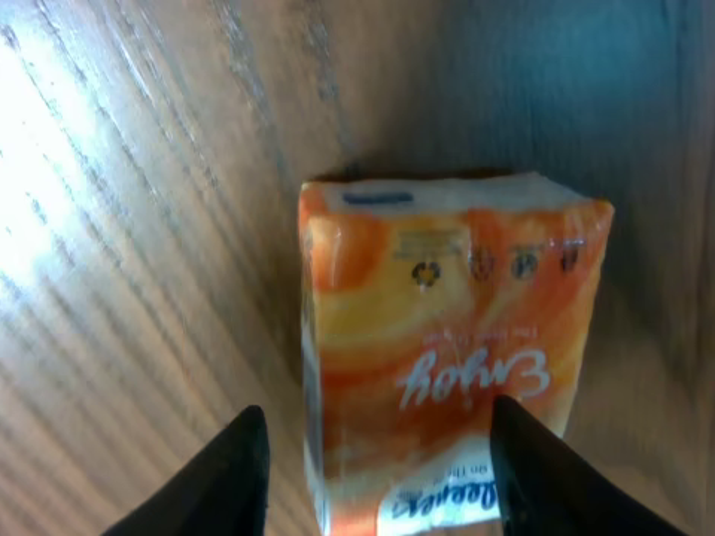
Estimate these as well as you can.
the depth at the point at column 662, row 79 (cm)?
10.1
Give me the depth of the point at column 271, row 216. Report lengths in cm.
9.3
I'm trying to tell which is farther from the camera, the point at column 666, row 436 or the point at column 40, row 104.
point at column 666, row 436
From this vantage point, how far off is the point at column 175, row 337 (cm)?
9.8
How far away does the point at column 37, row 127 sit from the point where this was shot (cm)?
7.7
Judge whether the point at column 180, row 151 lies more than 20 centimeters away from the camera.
nope
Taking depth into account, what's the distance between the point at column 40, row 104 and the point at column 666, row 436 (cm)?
18.7
